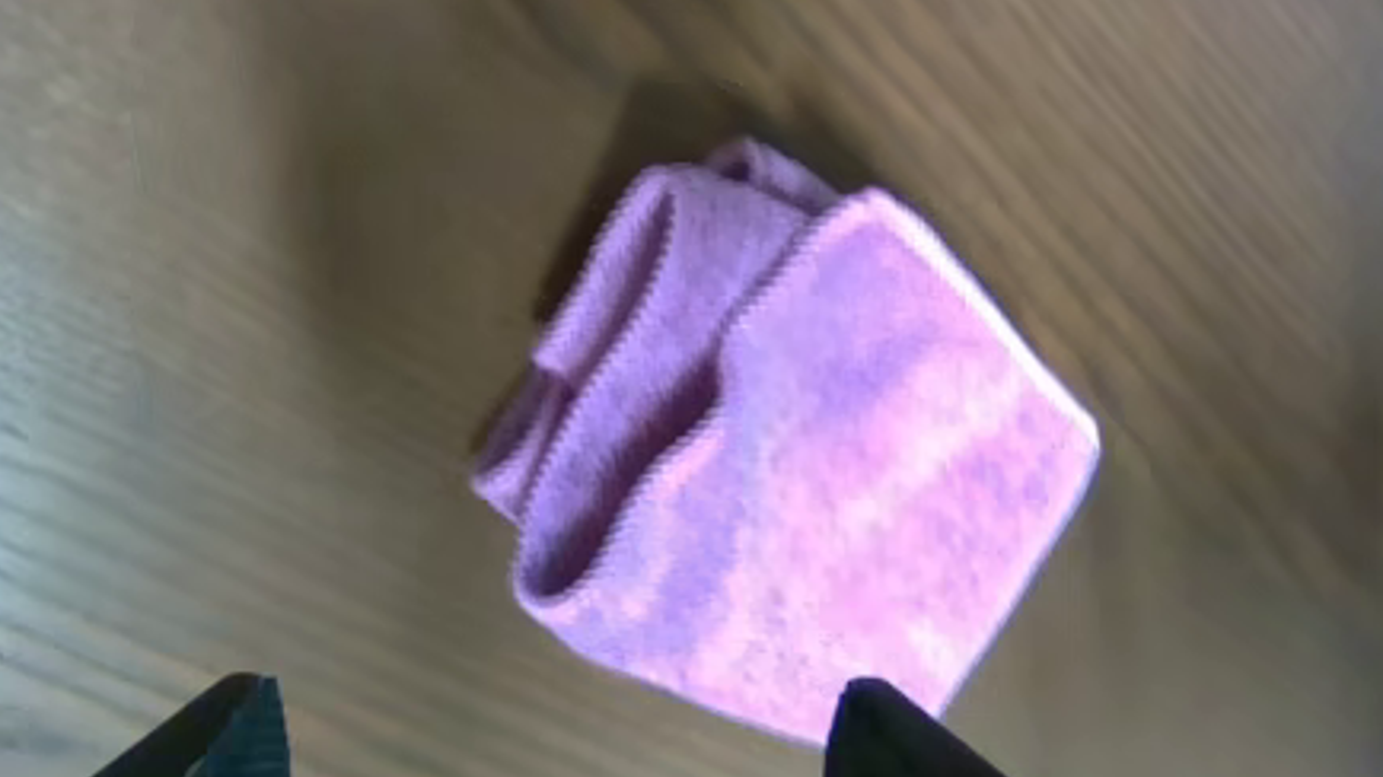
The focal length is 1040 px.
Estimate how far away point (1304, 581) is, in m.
0.396
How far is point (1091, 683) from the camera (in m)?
0.353
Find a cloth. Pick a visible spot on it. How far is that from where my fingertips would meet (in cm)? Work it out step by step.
Where the fingertips would meet: pixel (535, 729), depth ≈ 9.5 cm
Cloth: pixel (788, 450), depth ≈ 24.1 cm
Forward = object depth − fingertip depth = 24.1 − 9.5 = 14.6 cm
Right of the fingertips ≈ 5.7 cm
Down from the fingertips ≈ -1.3 cm
Total distance = √(forward² + right² + down²) = √(14.6² + 5.7² + (-1.3)²) = 15.7 cm
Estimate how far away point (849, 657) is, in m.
0.259
